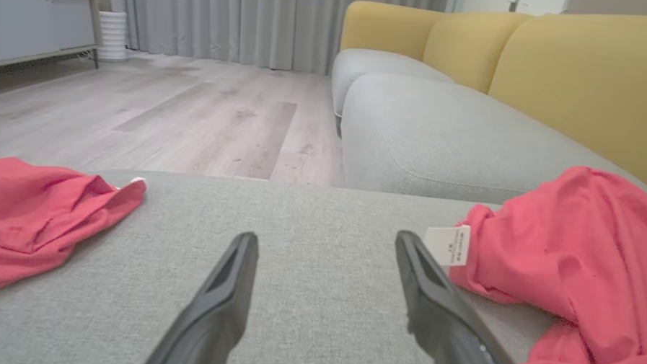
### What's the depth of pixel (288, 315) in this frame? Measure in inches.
Its depth is about 8.5 inches.

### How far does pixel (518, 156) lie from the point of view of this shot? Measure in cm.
Somewhere near 66.9 centimetres.

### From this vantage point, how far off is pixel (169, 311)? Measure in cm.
The depth is 21.0 centimetres.

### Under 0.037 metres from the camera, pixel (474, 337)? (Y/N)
N

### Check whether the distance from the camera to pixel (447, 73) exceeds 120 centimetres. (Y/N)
Y

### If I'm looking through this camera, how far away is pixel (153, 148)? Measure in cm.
140.5 centimetres.

